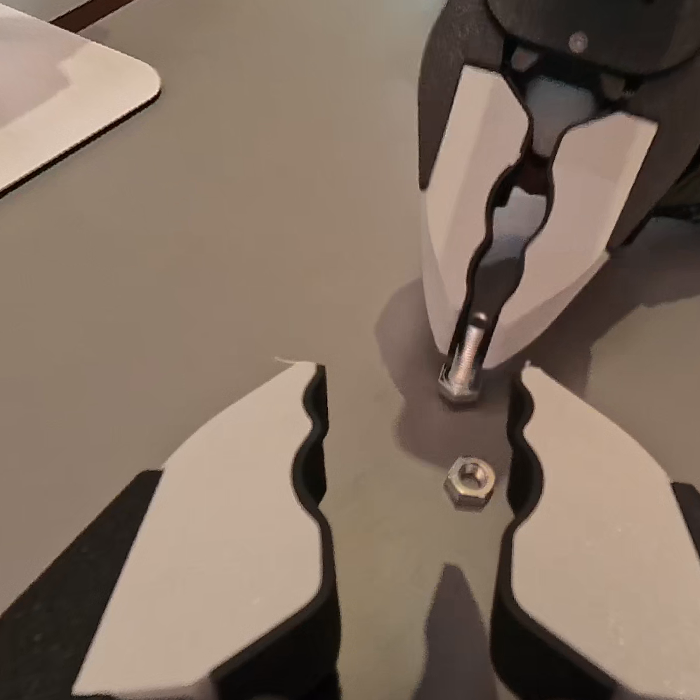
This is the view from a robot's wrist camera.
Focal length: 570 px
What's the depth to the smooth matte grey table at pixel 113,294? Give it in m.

0.256

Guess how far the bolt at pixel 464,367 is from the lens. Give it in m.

0.209

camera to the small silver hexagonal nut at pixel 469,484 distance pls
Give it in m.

0.204

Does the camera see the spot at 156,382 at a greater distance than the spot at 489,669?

yes

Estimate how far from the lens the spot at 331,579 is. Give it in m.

0.073

